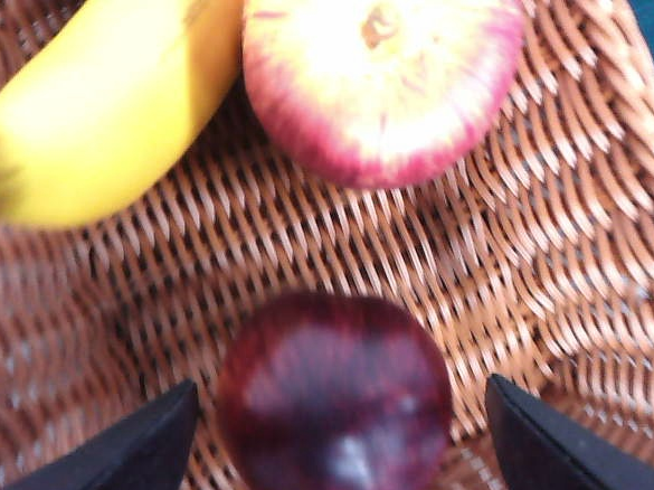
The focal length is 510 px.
The wicker basket at column 542, row 260 doesn't move. Which way, right or left, does the red apple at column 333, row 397 need to travel in the image to reach it?
right
Would getting the red apple to the wicker basket at column 542, row 260 involve moving it closer to the camera or farther from the camera?
farther
The red apple won't move. To reach it, does the wicker basket at column 542, row 260 go up or down in the image?
down
